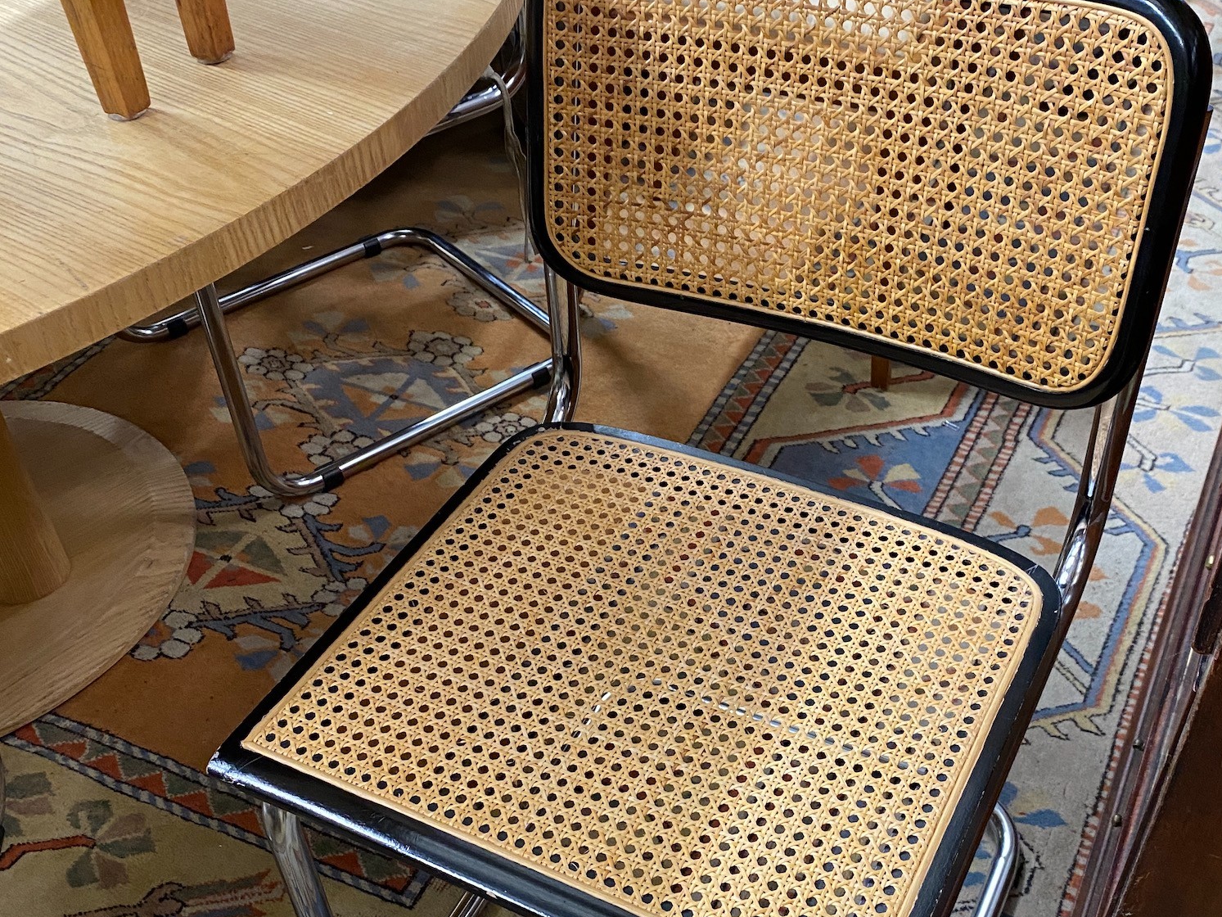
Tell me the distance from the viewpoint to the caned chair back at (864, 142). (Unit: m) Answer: 1.24 m
